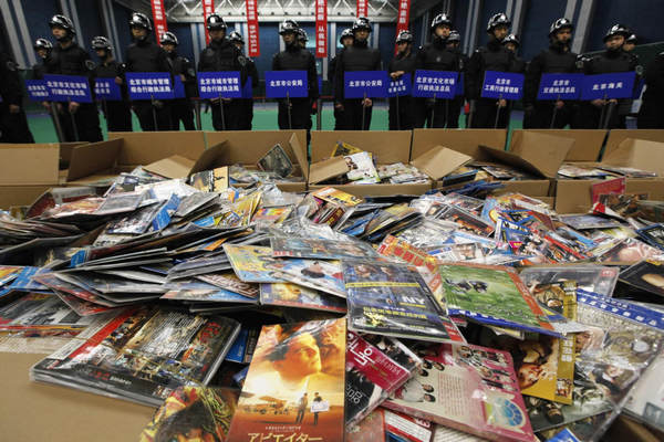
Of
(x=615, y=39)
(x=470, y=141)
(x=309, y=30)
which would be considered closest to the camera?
(x=470, y=141)

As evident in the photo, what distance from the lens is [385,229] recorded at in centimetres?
134

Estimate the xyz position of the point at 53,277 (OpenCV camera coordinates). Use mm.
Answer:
(-731, 150, 817)

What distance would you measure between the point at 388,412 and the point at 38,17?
35.6ft

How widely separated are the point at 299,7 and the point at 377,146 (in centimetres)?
1250

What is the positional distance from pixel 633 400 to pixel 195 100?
4.15 meters

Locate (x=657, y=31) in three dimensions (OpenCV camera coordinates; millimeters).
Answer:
(4209, -2451, 4020)

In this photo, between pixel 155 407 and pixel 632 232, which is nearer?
pixel 155 407

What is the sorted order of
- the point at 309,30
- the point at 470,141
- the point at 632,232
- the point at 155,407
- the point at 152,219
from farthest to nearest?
1. the point at 309,30
2. the point at 470,141
3. the point at 632,232
4. the point at 152,219
5. the point at 155,407

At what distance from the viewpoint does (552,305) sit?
891 millimetres

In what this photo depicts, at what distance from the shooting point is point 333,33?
489 inches

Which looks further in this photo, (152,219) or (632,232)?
(632,232)

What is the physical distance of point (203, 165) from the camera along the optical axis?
1769mm

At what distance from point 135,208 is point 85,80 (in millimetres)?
2577

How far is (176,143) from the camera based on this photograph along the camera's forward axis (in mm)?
1969

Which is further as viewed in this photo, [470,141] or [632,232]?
[470,141]

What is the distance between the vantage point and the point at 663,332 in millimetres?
729

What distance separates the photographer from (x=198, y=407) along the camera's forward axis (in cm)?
61

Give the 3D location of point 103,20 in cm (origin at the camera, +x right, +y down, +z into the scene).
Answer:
(-705, -620, 960)

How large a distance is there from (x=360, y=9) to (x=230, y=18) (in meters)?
7.26

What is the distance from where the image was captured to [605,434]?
25.3 inches

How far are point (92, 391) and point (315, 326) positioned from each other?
0.49 m

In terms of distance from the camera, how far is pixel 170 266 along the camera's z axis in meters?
0.94
